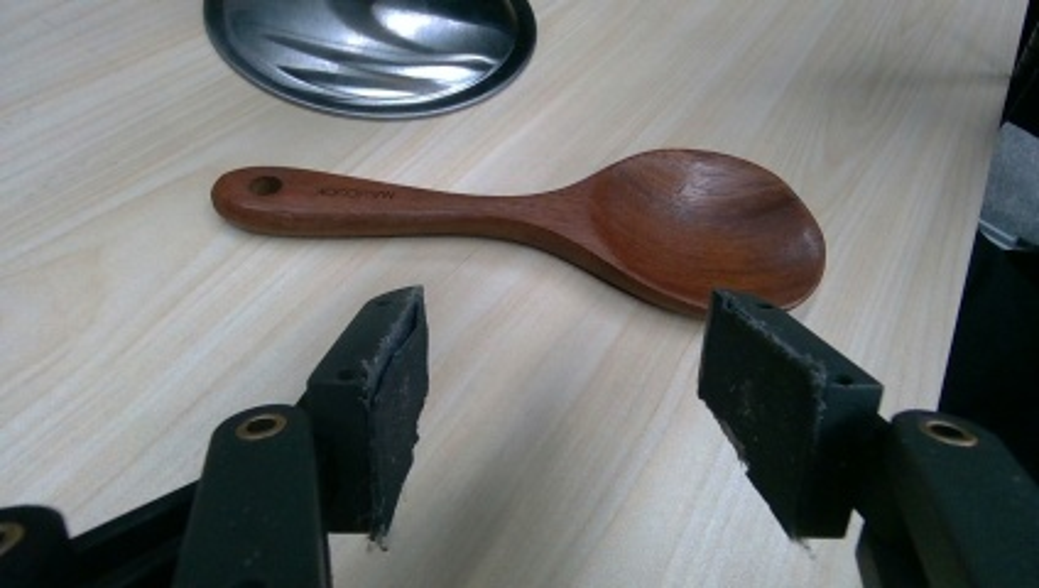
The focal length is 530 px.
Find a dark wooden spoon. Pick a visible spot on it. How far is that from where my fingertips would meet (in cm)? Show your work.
Where the fingertips would meet: at (565, 329), depth ≈ 11.4 cm
Dark wooden spoon: at (552, 221), depth ≈ 18.3 cm
Ahead = object depth - fingertip depth = 18.3 - 11.4 = 6.9 cm
Right of the fingertips ≈ 0.2 cm
Down from the fingertips ≈ -3.2 cm
Straight-line distance = √(ahead² + right² + down²) = √(6.9² + 0.2² + (-3.2)²) = 7.6 cm
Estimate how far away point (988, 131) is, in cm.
28.5
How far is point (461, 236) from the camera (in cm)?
19.1
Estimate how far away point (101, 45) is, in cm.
21.0
